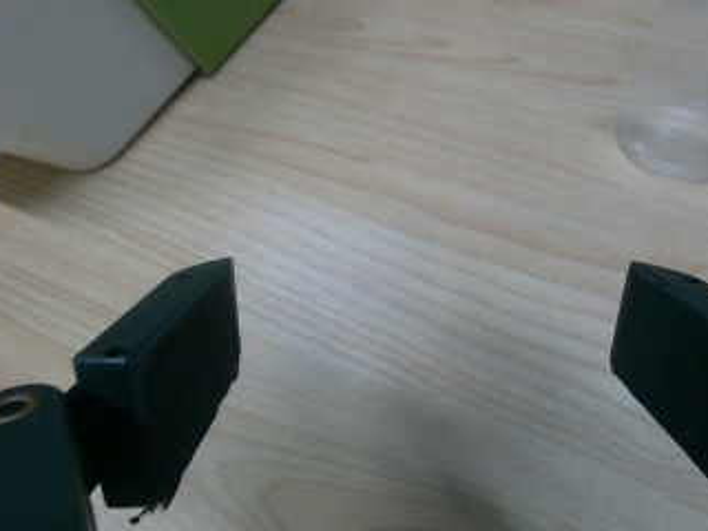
Weighing the green lid at x=209, y=23 against the spot at pixel x=158, y=386 for camera distance, the nearer is the spot at pixel x=158, y=386.
The depth at the spot at pixel x=381, y=220 is 7.4 inches.
The distance from the camera to the spot at pixel x=552, y=113 comes out to 8.5 inches.
The camera is separated from the spot at pixel x=405, y=34 by 10.1 inches.
In terms of distance to the camera, between the spot at pixel x=38, y=180 and the spot at pixel x=255, y=45 the larger belongs to the spot at pixel x=255, y=45.
